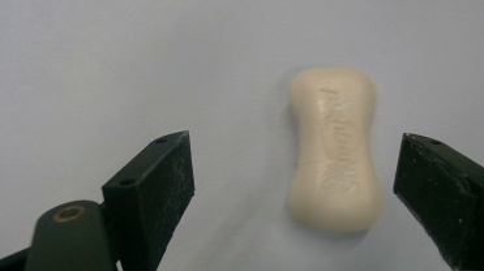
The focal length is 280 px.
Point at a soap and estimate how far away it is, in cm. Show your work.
Location: (335, 149)
Opposite edges: (335, 68), (335, 231)
Size in pixels = 231 - 68 = 163 px
True size ≈ 8.9 cm
Distance = focal length * true size / size in pixels = 280 * 8.9 / 163 = 15.3 cm
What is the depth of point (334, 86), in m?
0.153
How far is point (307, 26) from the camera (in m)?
0.198
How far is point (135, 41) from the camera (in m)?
0.191
